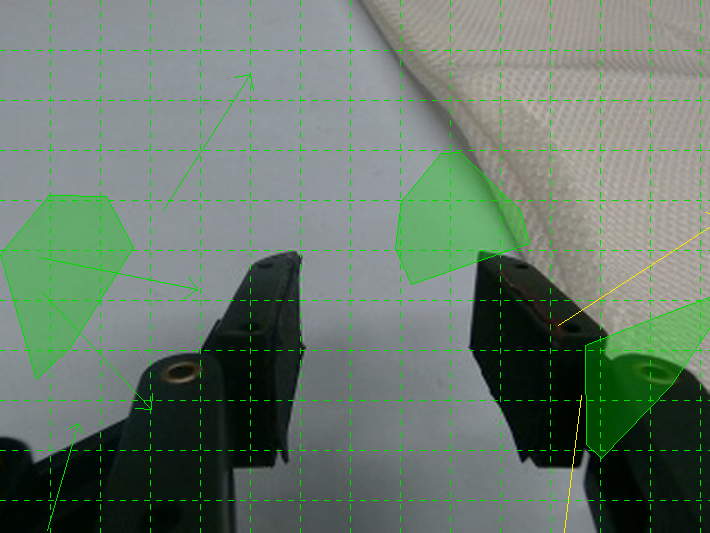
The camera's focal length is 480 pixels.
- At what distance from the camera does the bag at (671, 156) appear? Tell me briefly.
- Roughly 22 cm.
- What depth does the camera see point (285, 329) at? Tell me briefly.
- Roughly 8 cm from the viewpoint.
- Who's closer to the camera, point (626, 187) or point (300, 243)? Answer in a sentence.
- The nearer one is point (300, 243).
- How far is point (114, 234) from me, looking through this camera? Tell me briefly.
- 15 cm.
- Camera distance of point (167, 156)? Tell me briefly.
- About 18 cm.
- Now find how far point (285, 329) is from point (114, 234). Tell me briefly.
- 10 cm or so.
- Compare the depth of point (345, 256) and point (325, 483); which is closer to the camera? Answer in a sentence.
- Point (325, 483) sits closer.
